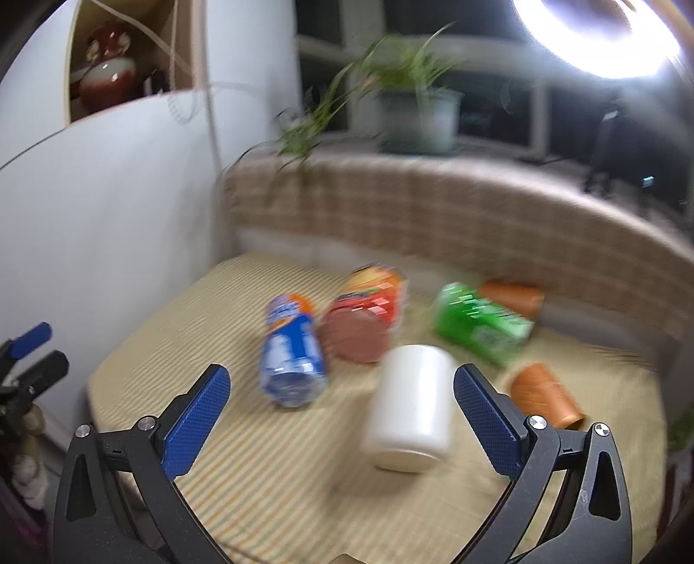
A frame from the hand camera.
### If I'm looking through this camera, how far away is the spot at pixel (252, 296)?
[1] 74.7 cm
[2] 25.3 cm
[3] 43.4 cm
3

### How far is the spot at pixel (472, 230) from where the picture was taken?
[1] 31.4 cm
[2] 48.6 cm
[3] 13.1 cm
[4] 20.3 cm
1

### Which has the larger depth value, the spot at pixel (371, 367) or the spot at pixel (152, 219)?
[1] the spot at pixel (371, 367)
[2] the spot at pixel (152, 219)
2

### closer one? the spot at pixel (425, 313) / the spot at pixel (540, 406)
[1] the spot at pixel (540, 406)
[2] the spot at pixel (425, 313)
1

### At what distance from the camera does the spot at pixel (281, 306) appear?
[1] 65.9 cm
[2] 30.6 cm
2

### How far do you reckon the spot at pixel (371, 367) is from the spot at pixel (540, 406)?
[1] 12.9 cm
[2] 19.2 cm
2

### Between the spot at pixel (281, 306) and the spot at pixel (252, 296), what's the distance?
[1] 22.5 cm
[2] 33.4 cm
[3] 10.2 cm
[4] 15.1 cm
4

